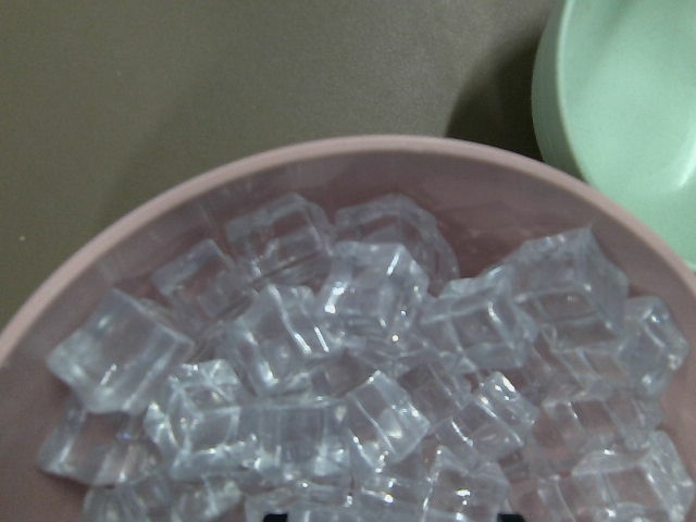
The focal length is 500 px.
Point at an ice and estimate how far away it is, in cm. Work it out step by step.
Location: (114, 361)
Endpoints: (86, 322), (156, 390)
Size in pixels = √((156 − 86)² + (390 − 322)²) = 98 px
Real size ≈ 2.4 cm
Depth = focal length × real size / size in pixels = 500 × 2.4 / 98 = 12.2 cm
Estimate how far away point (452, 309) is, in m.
0.133
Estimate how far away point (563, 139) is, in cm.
15.9
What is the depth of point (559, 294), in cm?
13.4
